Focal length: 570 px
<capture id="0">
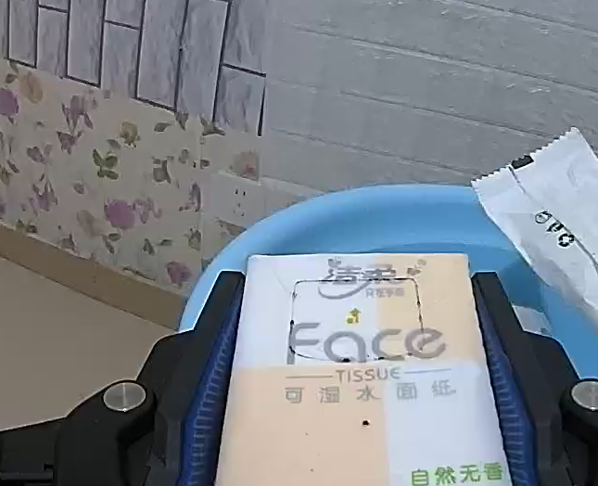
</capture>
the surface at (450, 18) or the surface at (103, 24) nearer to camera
The surface at (450, 18) is closer to the camera.
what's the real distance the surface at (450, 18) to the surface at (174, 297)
About 70.1 cm, straight-line.
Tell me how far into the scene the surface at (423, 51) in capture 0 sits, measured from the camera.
It's 68.8 cm away.
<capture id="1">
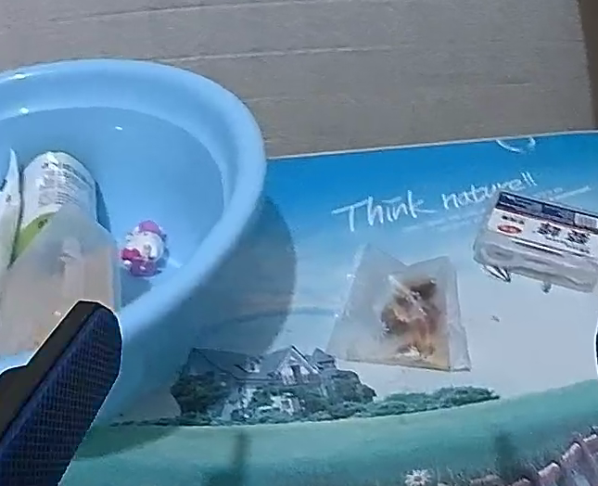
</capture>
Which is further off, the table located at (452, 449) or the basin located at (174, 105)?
The basin is the more distant one.
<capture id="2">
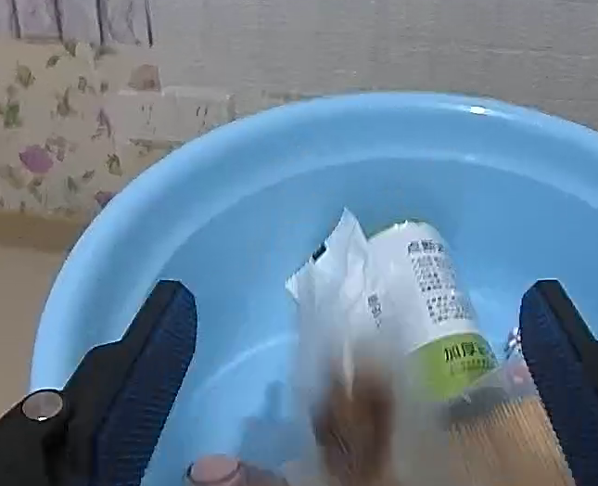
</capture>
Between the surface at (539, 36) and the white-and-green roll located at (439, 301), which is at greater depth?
The surface at (539, 36) is the more distant one.
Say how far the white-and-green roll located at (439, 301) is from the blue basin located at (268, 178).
I'd say 9.0 cm.
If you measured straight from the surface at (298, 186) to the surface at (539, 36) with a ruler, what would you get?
I get 55.8 cm.
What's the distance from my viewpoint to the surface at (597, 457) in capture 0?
It's 6.7 cm away.
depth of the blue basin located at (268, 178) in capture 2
The blue basin located at (268, 178) in capture 2 sits about 24.9 cm away.
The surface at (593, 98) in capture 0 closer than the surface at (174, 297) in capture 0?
Yes
